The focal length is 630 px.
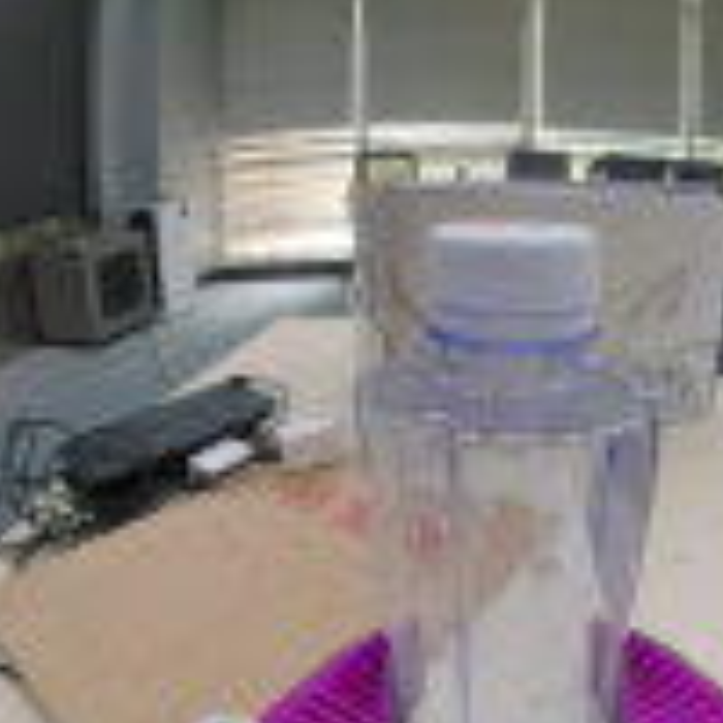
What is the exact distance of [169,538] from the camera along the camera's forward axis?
428 millimetres

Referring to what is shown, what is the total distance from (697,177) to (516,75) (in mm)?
1710

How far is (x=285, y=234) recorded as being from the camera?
5.269 metres

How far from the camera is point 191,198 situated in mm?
4697

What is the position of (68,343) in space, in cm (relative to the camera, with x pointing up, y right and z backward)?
(12.9, -190.5, -373.5)

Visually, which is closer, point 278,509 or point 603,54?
point 278,509

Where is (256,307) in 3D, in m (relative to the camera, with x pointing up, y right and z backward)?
(0.361, -0.715, -4.197)

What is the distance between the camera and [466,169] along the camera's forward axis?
4903mm

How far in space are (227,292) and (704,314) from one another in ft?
14.379

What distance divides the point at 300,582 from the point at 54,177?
13.733 feet

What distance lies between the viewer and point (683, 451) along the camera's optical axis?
1.631 feet

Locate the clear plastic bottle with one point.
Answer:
[502, 596]

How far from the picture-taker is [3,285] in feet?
11.253

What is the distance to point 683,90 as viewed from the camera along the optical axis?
174.89 inches

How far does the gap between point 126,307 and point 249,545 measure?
368.1 cm

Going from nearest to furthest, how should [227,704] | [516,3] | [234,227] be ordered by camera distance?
[227,704] < [516,3] < [234,227]

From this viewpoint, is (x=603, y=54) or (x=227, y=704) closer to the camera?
(x=227, y=704)

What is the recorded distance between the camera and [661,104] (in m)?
4.519
